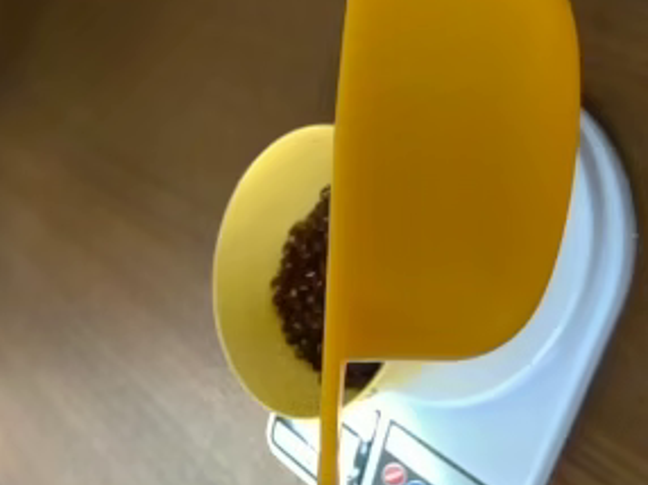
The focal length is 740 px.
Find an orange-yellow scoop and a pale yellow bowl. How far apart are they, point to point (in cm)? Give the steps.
Orange-yellow scoop: at (456, 118), depth ~ 9.1 cm
Pale yellow bowl: at (291, 173), depth ~ 32.4 cm
Difference in the image plane ~ 4.3 cm
Depth difference = 32.4 - 9.1 = 23.3 cm
Straight-line distance = sqrt(difference in the image plane**2 + depth difference**2) = sqrt(4.3**2 + 23.3**2) = 23.7 cm
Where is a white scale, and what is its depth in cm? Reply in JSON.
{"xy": [463, 431], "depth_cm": 31.2}
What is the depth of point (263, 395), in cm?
31.5
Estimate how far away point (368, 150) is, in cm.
9.0
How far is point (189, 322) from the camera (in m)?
0.491
